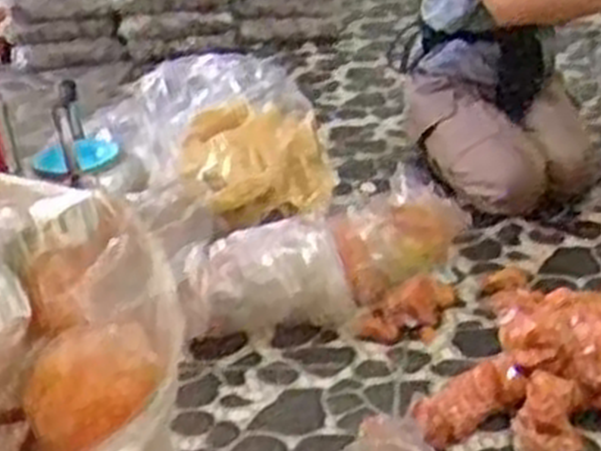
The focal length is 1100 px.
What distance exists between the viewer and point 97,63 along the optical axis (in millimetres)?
2904

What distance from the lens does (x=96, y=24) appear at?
9.326 ft

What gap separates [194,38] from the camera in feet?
9.398

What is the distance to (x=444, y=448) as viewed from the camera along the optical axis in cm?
141.8

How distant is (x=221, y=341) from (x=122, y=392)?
0.800 m

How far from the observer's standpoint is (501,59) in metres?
1.862

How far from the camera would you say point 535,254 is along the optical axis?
1829mm

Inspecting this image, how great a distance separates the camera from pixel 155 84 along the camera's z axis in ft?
6.699

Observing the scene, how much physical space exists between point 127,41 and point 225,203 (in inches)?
43.36

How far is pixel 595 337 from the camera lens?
143.5 centimetres

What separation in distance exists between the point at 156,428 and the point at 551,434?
0.658 meters

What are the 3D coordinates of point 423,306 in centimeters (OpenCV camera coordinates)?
(18.6, 12.2, 165.4)

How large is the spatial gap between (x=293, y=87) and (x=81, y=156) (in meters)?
0.540

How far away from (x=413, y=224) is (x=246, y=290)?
0.960 feet

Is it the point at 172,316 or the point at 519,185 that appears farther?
the point at 519,185

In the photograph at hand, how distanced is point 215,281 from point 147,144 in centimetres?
49.8

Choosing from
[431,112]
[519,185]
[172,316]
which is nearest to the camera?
[172,316]

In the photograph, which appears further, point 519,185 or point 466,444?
point 519,185

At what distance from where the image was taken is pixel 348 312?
5.464ft

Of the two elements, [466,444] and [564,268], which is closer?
[466,444]

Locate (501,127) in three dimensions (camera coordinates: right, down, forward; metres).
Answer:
(0.360, -0.176, 1.951)

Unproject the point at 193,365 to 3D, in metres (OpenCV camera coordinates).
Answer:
(-0.157, 0.205, 1.646)

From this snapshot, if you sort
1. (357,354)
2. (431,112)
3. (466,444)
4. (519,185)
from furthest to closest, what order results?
(431,112) > (519,185) > (357,354) > (466,444)
